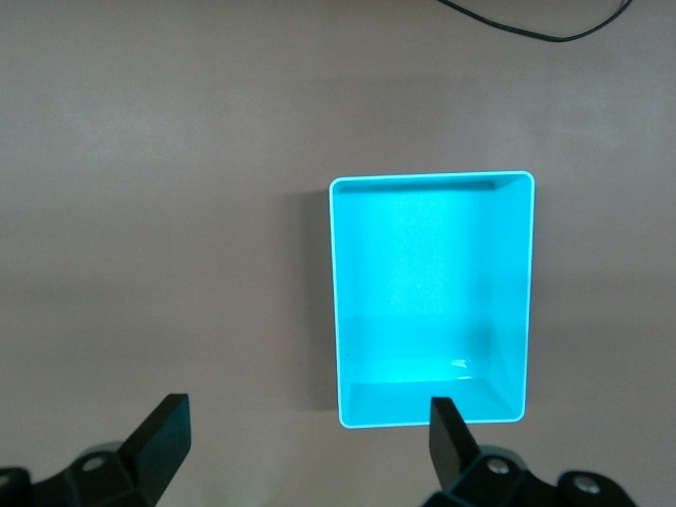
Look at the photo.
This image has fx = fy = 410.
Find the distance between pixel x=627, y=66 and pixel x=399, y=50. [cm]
It comes to 30.8 cm.
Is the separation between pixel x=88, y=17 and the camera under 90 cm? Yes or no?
Yes
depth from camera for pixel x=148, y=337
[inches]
24.2 in or so.
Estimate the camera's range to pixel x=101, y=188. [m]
0.575 m or so.
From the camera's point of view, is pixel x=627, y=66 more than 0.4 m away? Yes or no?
Yes
